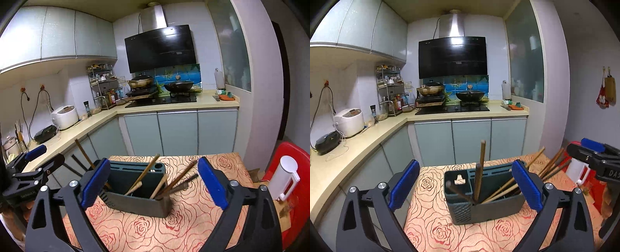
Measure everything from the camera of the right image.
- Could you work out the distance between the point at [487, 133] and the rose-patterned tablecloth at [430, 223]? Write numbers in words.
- Nine hundred forty-eight millimetres.
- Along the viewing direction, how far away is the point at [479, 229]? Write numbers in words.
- Two hundred forty-three millimetres.
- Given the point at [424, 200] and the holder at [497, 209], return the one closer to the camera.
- The holder at [497, 209].
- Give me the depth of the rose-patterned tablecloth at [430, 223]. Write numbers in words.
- Two hundred sixty-four millimetres.
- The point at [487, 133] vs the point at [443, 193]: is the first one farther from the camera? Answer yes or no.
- Yes.
